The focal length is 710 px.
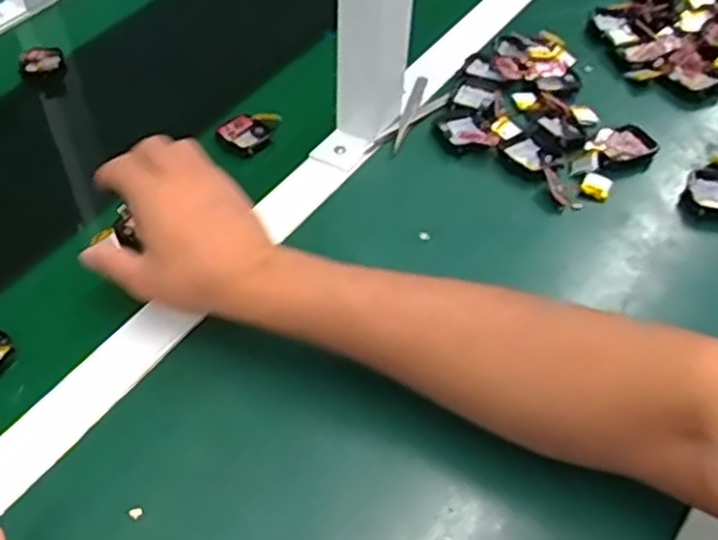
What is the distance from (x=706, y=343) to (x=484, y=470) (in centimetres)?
12.4

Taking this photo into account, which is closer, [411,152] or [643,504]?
[643,504]

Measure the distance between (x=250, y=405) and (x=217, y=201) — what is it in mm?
125

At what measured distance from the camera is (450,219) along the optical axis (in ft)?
1.739

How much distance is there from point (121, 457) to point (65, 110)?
583 millimetres

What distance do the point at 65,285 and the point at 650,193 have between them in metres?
0.423

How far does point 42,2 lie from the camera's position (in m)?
0.744

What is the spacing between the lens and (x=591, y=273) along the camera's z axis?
1.669 feet

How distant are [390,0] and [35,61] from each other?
35.8cm

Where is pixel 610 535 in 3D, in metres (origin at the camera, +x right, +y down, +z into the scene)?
(0.125, 0.136, 0.374)

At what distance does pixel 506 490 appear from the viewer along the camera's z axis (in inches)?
15.36

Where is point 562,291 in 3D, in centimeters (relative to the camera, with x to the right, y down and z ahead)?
(13.4, 1.6, 50.4)

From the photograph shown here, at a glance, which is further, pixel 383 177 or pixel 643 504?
pixel 383 177

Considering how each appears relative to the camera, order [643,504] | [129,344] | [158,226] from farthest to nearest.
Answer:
[129,344] → [158,226] → [643,504]

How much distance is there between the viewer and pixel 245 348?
0.444 m

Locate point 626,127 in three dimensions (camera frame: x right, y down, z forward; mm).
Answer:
(201, -108, 596)

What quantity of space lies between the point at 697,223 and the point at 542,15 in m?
0.311

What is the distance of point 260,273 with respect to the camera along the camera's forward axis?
1.332 feet

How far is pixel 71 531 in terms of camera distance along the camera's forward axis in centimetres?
35.5

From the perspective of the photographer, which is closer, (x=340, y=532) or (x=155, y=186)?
(x=340, y=532)

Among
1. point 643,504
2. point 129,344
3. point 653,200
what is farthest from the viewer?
point 653,200

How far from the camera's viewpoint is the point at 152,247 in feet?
1.353

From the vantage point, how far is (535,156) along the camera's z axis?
22.73 inches
